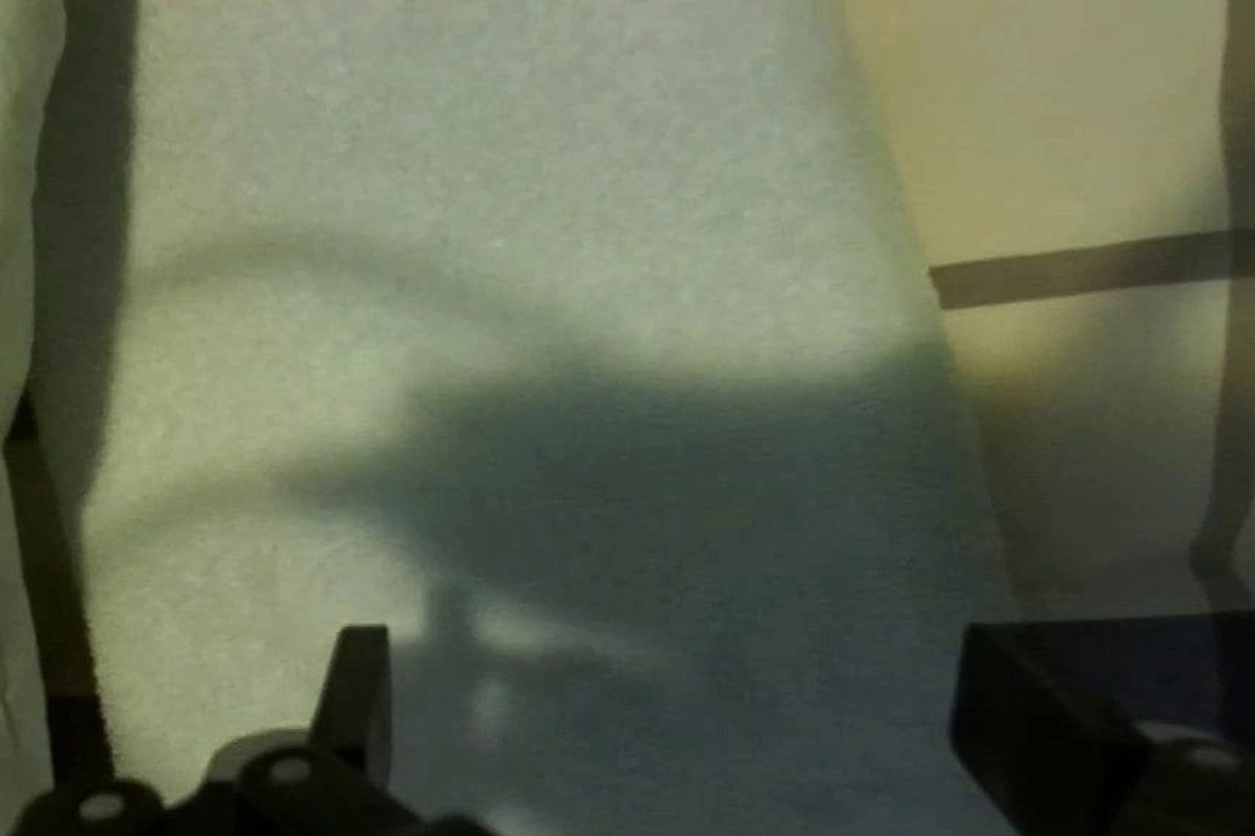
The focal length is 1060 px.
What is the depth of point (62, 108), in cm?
24.4
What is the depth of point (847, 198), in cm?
21.1
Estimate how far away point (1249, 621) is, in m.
0.219
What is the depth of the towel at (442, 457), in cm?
23.6
